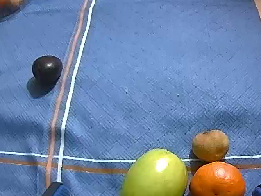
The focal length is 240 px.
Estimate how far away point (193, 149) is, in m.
0.172
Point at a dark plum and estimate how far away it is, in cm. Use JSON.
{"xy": [47, 70], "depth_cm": 19.6}
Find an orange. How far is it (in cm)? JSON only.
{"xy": [217, 188], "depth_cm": 14.1}
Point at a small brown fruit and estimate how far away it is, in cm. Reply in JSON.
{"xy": [211, 145], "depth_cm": 16.2}
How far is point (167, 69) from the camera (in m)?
0.210
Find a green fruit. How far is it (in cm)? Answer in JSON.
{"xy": [154, 186], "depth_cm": 13.7}
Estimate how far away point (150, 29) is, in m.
0.232
